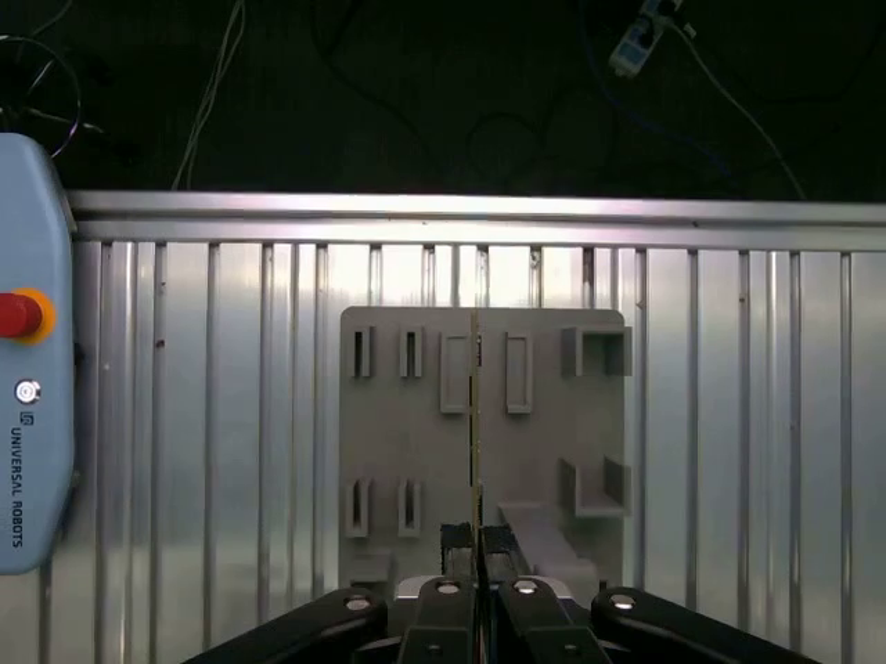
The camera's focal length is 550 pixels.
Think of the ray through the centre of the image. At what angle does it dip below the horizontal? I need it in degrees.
88°
